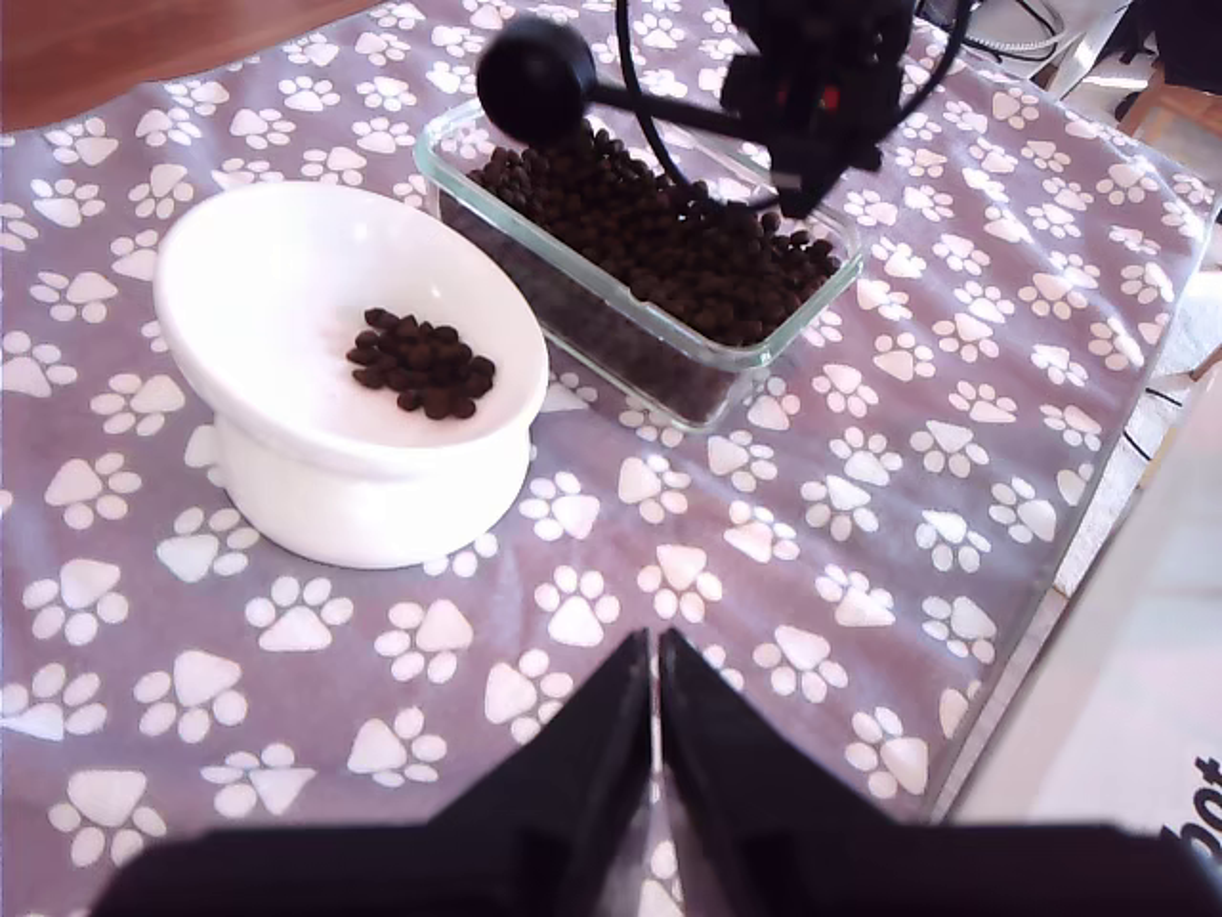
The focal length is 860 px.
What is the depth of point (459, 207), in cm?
37.3
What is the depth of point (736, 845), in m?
0.076
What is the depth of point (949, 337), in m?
0.451
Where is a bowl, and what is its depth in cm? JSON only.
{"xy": [273, 272], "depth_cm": 30.8}
